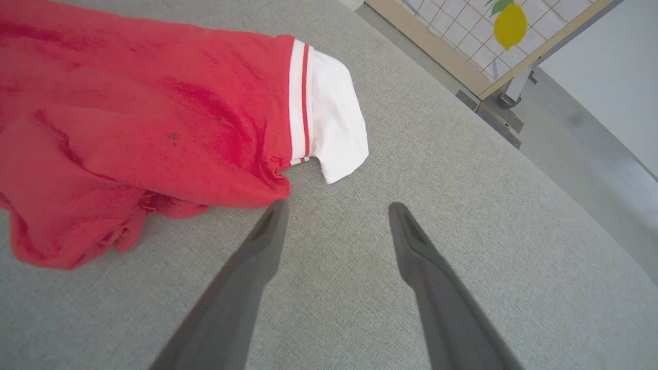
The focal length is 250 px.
Q: What's the distance to the surface at [279, 166] from the camera position (centimeters)? Digits only.
A: 20.2
Q: What's the distance between the surface at [304, 60] and the surface at [321, 106] (centimeters)? Digits only.
A: 3.8
Q: Which is nearer to us in this shot, the surface at [610, 224] or the surface at [207, 174]?
A: surface at [207, 174]
Q: Let me know the depth of the surface at [321, 106]. Answer in centimeters. Digits only.
A: 20.3
Q: How far off is the surface at [304, 60] from whoever took this picture (centimeters)? Digits only.
A: 20.0
